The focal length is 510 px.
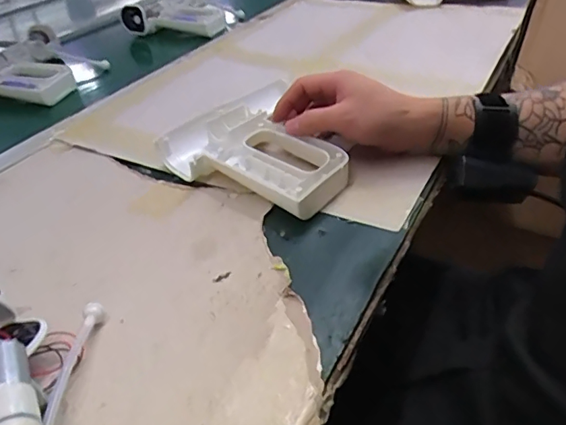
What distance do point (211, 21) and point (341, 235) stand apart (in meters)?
0.640

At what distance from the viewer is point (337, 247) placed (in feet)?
1.289

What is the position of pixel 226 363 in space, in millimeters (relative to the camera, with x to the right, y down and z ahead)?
(-35, 93, 315)

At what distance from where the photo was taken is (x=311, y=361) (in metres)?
0.307

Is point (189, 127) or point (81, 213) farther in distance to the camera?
point (189, 127)

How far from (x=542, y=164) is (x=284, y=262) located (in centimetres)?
25.8

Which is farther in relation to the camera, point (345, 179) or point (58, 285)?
point (345, 179)

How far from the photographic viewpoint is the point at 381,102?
45.1 cm

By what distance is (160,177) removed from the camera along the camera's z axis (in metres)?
0.505

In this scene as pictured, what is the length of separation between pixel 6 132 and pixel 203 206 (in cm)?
41.4

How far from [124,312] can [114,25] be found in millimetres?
881

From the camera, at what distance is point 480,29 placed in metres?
0.899

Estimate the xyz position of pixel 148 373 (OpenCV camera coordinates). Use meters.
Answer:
(-0.083, 0.099, 0.312)

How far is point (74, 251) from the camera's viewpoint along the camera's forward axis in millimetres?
424

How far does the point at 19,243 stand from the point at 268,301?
228 mm

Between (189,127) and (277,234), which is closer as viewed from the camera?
(277,234)

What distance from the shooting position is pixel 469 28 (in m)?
0.903

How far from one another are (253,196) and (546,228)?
41.7cm

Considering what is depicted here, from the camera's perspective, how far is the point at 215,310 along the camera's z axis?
35.2 centimetres

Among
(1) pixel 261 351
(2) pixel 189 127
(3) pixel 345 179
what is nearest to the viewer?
(1) pixel 261 351

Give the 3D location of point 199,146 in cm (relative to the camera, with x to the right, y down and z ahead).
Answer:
(-8.8, -7.0, 53.2)

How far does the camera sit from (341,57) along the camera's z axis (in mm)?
854

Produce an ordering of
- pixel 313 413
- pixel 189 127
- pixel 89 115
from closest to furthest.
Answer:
pixel 313 413 < pixel 189 127 < pixel 89 115
